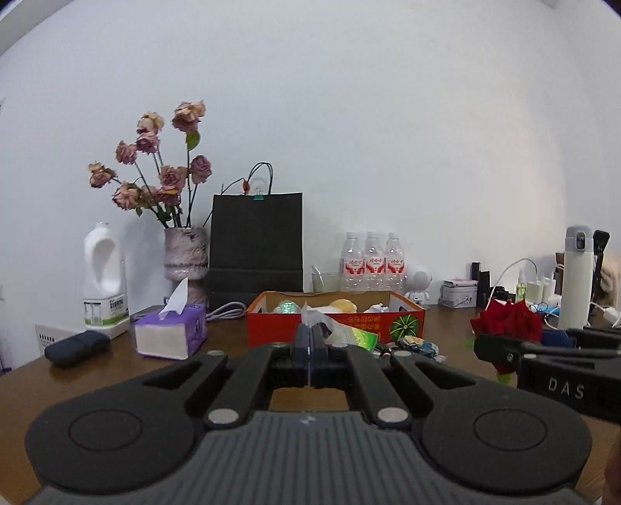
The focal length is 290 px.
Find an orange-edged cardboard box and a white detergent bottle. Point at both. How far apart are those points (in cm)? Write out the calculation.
Orange-edged cardboard box: at (406, 316), depth ≈ 49.2 cm
White detergent bottle: at (106, 312), depth ≈ 46.4 cm
Difference in the image plane ≈ 57.3 cm
Depth difference = 49.2 − 46.4 = 2.8 cm
Total distance = √(difference in the image plane² + depth difference²) = √(57.3² + 2.8²) = 57.4 cm
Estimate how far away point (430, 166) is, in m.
0.842
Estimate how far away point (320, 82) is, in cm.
82.2
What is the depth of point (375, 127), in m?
0.833
